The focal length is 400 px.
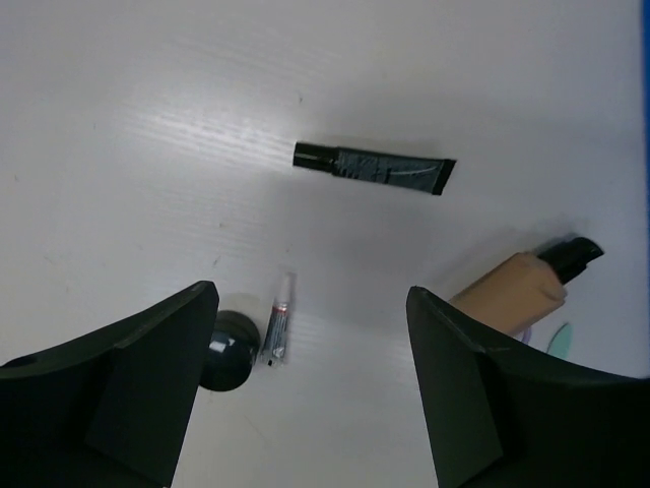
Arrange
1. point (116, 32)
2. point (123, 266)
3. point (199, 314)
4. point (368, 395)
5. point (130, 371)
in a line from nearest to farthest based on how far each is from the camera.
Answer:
point (130, 371) < point (199, 314) < point (116, 32) < point (123, 266) < point (368, 395)

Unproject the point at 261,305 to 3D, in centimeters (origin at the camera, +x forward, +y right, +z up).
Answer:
(27.7, -4.4, -4.0)

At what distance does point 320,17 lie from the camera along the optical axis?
0.233 metres

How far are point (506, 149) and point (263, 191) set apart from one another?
6.15 inches

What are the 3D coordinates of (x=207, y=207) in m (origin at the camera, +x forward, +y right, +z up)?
(0.261, -0.077, 0.026)

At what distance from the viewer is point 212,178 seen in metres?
0.256

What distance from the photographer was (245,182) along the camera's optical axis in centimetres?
25.7

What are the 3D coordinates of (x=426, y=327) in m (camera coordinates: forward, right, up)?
(0.121, 0.031, -0.024)

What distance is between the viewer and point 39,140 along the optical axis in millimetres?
251

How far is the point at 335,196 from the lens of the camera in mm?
258

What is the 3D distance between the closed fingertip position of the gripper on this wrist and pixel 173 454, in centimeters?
6.7

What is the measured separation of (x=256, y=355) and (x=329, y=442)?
0.318 feet

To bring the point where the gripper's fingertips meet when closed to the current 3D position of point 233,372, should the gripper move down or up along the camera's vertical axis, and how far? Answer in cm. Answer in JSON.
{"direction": "down", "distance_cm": 6.3}

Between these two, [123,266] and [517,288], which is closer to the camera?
[517,288]

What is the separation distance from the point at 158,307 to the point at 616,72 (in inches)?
11.19

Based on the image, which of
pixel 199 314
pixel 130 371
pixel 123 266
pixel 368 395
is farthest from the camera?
pixel 368 395

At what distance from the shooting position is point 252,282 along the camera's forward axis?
0.273m

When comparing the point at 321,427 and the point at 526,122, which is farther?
the point at 321,427

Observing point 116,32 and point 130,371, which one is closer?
point 130,371

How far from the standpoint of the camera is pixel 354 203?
0.851 ft

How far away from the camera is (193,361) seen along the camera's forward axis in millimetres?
127

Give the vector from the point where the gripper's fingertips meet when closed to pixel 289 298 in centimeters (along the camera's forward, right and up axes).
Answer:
(12.6, -1.8, -1.8)

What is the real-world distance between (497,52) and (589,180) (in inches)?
3.99

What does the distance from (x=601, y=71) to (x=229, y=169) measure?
0.774 ft

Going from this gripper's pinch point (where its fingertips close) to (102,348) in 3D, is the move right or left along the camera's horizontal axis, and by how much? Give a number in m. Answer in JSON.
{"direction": "left", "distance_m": 0.041}

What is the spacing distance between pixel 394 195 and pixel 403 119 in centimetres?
4.7

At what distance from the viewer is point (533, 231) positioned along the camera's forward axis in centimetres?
26.3
